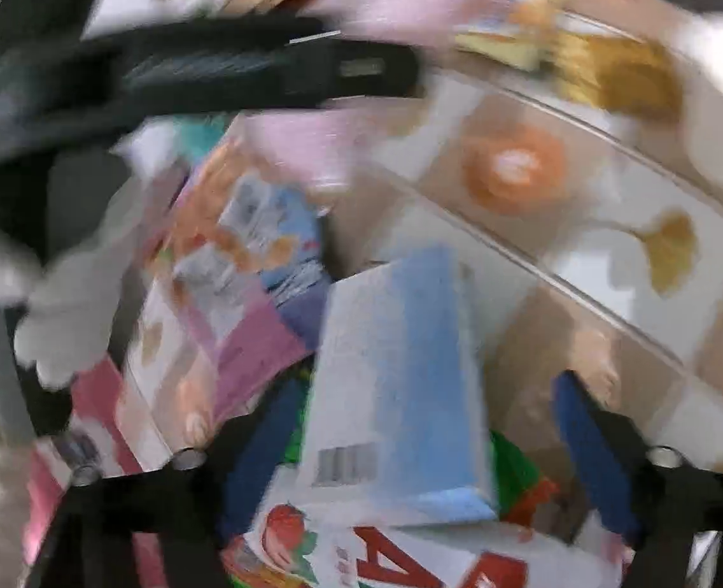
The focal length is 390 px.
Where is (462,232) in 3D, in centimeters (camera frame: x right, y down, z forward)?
(5.9, -3.6, 22.7)

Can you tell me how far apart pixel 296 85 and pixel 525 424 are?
0.621 feet

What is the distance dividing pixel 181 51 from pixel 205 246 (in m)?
0.265

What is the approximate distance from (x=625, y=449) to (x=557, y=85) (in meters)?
0.238

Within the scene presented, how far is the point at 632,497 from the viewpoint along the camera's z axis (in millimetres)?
61

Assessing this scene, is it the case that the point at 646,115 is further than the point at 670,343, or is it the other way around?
the point at 646,115

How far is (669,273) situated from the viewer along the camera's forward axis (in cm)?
16.5

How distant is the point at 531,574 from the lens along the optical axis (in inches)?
4.17

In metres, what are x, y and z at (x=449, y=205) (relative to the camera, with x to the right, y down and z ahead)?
(0.053, -0.054, 0.234)

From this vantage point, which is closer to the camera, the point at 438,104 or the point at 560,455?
the point at 560,455

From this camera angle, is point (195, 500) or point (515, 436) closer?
point (195, 500)

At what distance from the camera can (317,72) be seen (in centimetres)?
6.7

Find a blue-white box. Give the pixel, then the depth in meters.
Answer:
(399, 396), 0.147 meters

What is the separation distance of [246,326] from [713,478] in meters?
0.234

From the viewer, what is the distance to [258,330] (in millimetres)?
233

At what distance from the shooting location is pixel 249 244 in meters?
0.299

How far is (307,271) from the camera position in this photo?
0.794ft

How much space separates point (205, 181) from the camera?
1.014 feet
